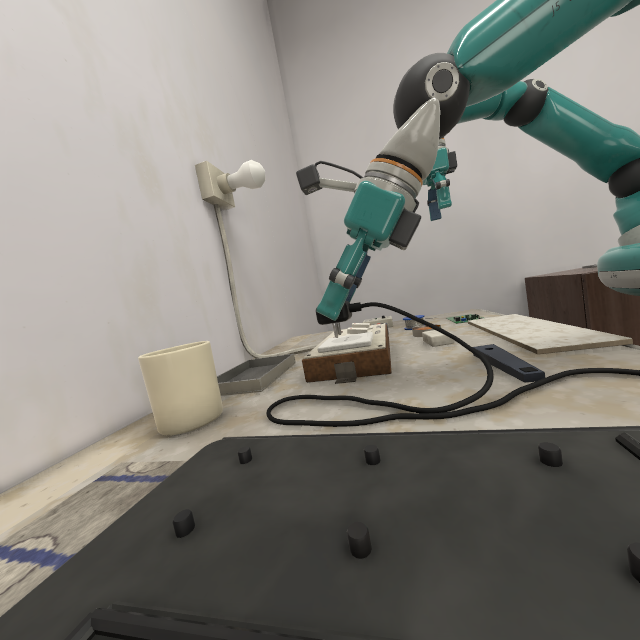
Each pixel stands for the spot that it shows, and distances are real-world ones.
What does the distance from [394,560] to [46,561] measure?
20.7cm

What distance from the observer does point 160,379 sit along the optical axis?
0.965 feet

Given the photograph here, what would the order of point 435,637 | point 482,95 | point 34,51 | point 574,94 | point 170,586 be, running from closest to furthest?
point 435,637 → point 170,586 → point 482,95 → point 34,51 → point 574,94

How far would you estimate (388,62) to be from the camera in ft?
4.508

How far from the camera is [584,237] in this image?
126.7 centimetres

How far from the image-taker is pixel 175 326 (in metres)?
0.481

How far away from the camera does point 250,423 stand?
0.299 meters

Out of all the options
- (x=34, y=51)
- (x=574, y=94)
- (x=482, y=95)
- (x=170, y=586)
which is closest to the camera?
(x=170, y=586)

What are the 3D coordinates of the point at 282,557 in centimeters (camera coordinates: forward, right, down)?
(9.8, -1.4, 8.8)

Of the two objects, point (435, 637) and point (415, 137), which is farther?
point (415, 137)

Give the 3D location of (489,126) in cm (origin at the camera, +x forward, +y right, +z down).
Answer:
(130.4, 83.3, -95.1)

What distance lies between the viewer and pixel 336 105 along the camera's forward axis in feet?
4.784

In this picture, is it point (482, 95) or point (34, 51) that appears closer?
point (482, 95)

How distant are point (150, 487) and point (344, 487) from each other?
0.580 ft

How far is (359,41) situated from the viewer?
1.394 m

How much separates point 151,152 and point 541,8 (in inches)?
22.45

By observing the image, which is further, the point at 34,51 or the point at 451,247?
the point at 451,247

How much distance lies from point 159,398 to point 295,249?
1.045 metres

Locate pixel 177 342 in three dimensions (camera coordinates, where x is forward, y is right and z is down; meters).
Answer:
(0.480, -0.258, 0.041)

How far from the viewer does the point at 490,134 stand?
1307mm

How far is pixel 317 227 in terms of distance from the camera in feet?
5.127

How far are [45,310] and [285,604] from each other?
0.388m

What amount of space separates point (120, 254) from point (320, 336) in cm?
59.8
